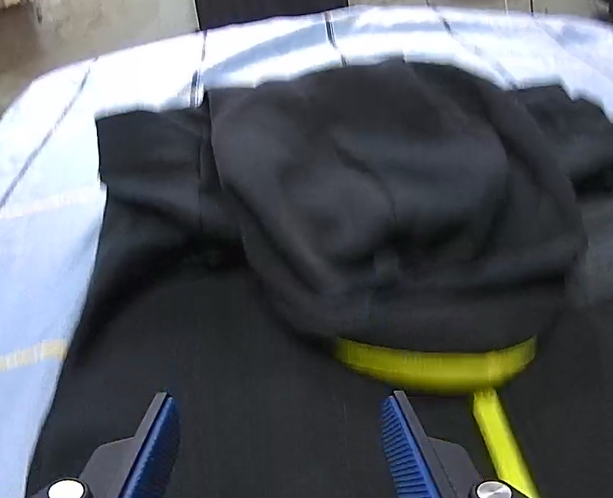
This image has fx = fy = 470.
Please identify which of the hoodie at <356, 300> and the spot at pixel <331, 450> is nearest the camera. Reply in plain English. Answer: Looking at the hoodie at <356, 300> and the spot at pixel <331, 450>, the camera sits closer to the spot at pixel <331, 450>.
